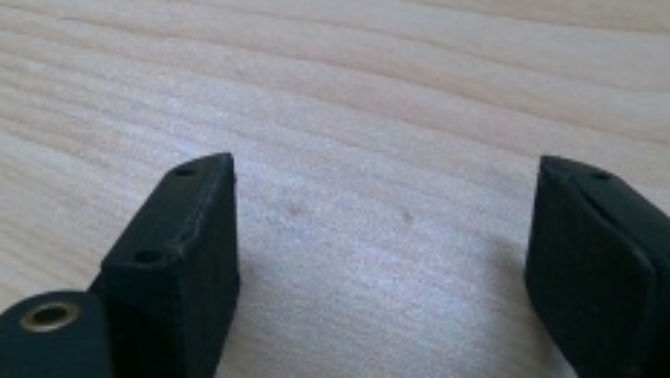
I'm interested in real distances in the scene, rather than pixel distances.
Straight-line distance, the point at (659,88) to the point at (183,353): eleven centimetres.
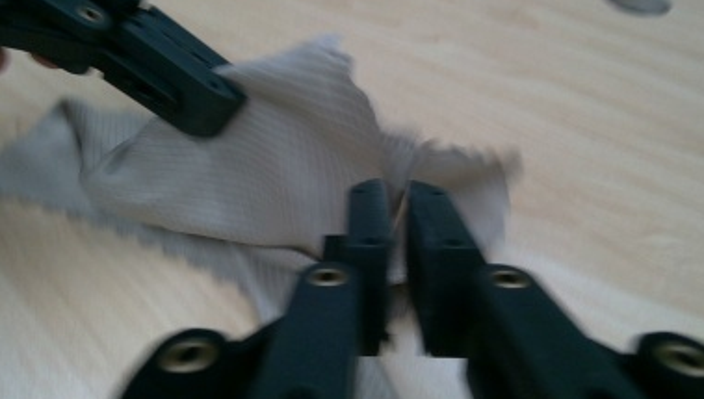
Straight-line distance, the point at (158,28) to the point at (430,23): twenty-two centimetres.
